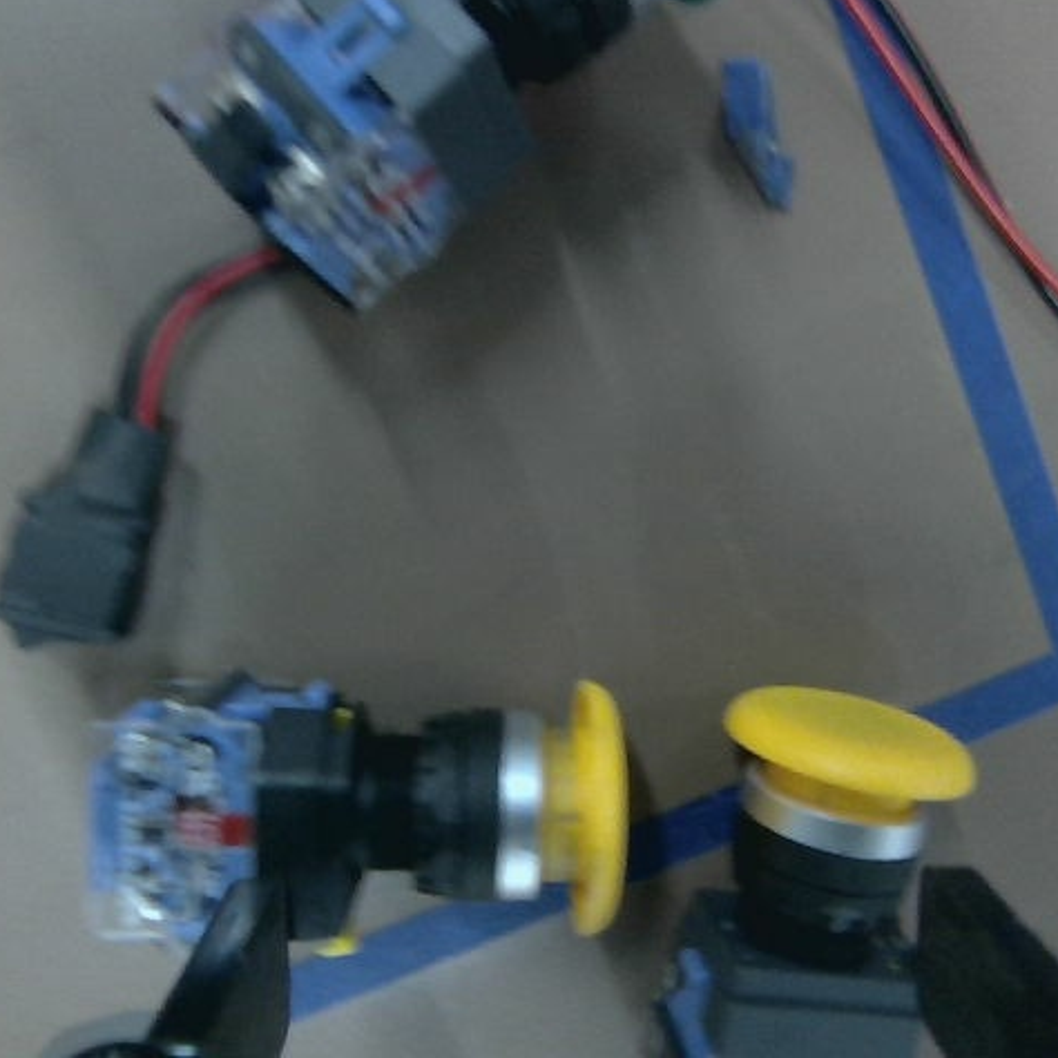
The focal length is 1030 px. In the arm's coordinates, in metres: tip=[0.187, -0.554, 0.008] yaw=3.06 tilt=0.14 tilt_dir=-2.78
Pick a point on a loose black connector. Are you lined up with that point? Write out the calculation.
Loose black connector: at (81, 559)
Where the gripper would land: (593, 897)
Error right in the image ≈ -0.076 m
Error up in the image ≈ 0.054 m
Image right, in the arm's axes = (cos(yaw), sin(yaw)) = (cos(3.06), sin(3.06)) = (-0.997, 0.082)
Image up, in the arm's axes = (-sin(yaw), cos(yaw)) = (-0.082, -0.997)
Move = error right × image right + error up × image up = -0.076 × (-0.997, 0.082) + 0.054 × (-0.082, -0.997) = (0.071, -0.060) m
Goal = tip + move = (0.187, -0.554) + (0.071, -0.060) = (0.258, -0.614) m
Distance to move = √(0.071² + (-0.060)²) = 0.093 m
Lined up (within 0.02 m)? 0.093 ≥ 0.02, so no
